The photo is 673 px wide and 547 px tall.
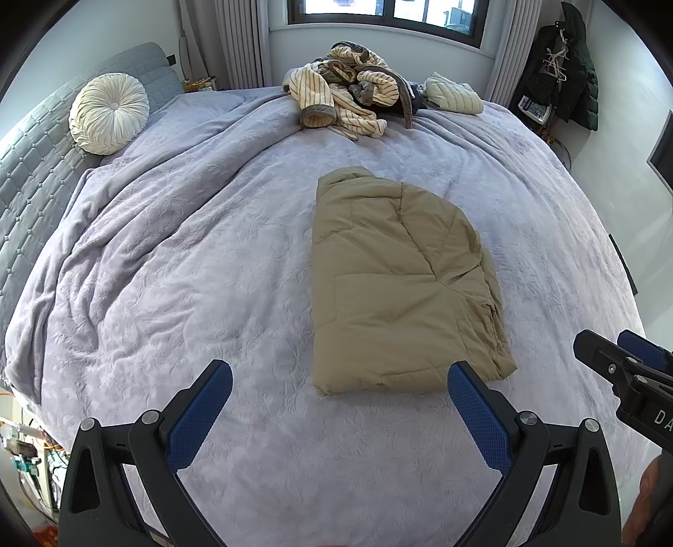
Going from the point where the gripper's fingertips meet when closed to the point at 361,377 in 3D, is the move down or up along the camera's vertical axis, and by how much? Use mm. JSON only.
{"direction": "down", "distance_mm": 74}

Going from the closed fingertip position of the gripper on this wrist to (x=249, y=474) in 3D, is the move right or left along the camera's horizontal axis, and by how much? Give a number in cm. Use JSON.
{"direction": "left", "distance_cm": 12.5}

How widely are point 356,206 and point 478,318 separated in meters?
0.236

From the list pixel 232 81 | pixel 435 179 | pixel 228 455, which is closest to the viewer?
pixel 228 455

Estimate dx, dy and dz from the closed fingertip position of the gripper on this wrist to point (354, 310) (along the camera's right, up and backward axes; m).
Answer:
(0.016, 0.004, -0.181)

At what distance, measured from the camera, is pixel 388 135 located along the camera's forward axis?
0.716 meters

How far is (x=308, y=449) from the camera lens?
0.980 feet

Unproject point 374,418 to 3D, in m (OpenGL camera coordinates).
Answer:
(0.046, -0.186, -0.325)

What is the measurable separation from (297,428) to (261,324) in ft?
0.547

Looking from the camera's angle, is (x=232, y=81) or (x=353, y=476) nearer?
(x=353, y=476)

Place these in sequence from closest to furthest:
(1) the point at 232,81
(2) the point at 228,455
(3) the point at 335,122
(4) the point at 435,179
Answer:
1. (2) the point at 228,455
2. (4) the point at 435,179
3. (3) the point at 335,122
4. (1) the point at 232,81

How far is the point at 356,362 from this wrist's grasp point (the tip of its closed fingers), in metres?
0.173

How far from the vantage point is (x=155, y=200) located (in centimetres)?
46.9

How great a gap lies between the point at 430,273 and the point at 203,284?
15.12 inches

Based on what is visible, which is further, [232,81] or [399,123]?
[232,81]

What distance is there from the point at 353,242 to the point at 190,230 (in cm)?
38.1

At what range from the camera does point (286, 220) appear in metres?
0.513

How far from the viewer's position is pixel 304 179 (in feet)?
1.938

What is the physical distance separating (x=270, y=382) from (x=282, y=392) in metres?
0.022

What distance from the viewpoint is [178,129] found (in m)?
0.714

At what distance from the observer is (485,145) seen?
0.707 m

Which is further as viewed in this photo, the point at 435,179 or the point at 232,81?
the point at 232,81

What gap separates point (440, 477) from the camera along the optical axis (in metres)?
0.272

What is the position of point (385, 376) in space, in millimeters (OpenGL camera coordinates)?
(51, -107, -286)

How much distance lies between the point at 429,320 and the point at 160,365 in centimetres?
40.7

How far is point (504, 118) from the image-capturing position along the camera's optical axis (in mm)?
913

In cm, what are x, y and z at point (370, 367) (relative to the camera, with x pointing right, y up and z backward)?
(3.4, -9.5, -28.9)
